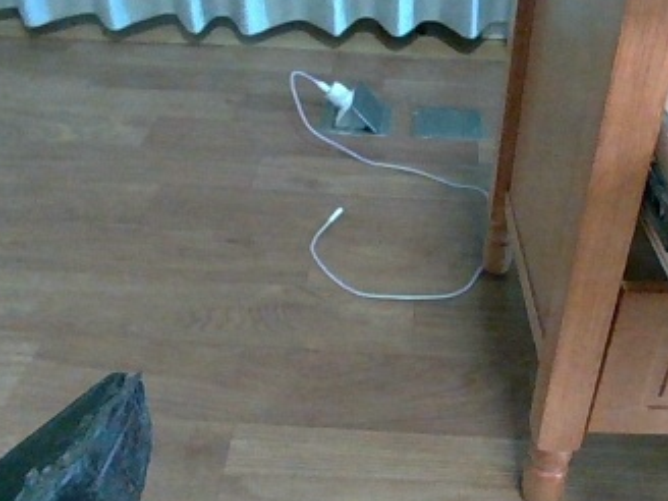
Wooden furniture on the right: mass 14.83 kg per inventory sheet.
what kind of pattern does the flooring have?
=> wood grain planks
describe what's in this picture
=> A white charging cable is plugged into a pop-up floor outlet and lies loosely on a wood-look floor beside a piece of wooden furniture, with a pale curtain at the top and a dark object at the lower left.
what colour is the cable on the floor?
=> The cable is white.
Please determine how far apart the floor located at [149, 255] and the surface at [658, 210] are.
=> 72.4 cm.
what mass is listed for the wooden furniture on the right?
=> Its listed mass is 14.83 kg.
What's the depth of the surface at [620, 261] in this frame?
=> 54.1 cm.
What distance is the floor located at [149, 255] from the camera at?
=> 107.1 cm.
